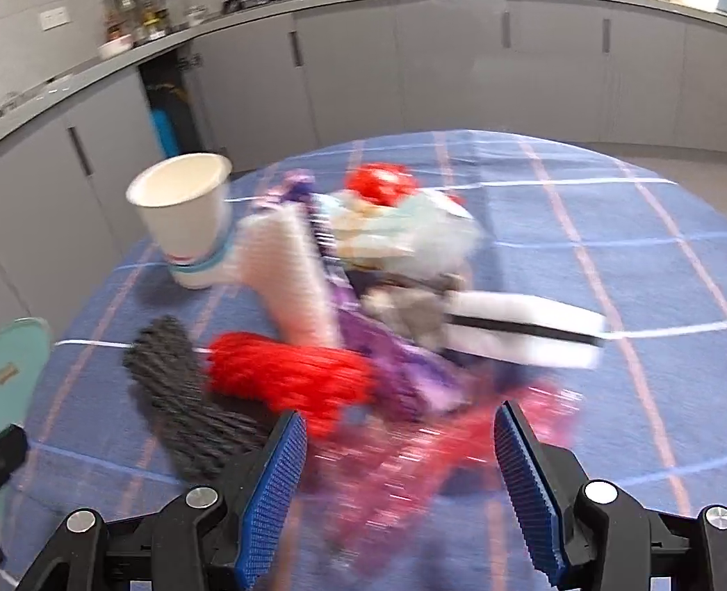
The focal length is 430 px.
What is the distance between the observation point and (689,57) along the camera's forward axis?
4.166 feet

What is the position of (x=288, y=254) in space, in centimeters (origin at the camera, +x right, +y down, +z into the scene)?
(-3.4, -1.8, 18.8)

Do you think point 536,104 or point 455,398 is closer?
point 455,398

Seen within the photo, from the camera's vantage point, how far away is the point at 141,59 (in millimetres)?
1147

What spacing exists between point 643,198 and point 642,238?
0.07 metres

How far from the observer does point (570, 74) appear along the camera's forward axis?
4.768 ft

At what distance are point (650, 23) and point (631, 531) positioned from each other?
200.9 cm

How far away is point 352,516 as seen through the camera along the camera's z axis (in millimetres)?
150

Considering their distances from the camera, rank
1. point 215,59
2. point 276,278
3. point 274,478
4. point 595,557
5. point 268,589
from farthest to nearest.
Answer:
point 215,59 > point 276,278 > point 268,589 > point 274,478 > point 595,557

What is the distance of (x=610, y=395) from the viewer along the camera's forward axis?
0.639 ft

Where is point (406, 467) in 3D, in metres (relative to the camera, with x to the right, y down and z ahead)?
(0.016, 0.066, 0.156)

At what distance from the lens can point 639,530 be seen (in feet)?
0.19

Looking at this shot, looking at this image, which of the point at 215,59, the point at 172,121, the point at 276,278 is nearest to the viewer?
the point at 276,278

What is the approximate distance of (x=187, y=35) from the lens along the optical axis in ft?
4.58

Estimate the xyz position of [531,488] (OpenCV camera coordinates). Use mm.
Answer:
(35, 41, 80)

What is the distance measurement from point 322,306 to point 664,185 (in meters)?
0.35

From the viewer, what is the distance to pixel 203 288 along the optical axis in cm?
32.0

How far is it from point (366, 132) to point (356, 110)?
0.366 ft

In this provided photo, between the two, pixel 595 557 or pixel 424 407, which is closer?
pixel 595 557

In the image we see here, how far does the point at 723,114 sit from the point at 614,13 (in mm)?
806

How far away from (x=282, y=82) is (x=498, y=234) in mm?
1585

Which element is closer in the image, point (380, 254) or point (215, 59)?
point (380, 254)

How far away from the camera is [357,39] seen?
146.6 centimetres
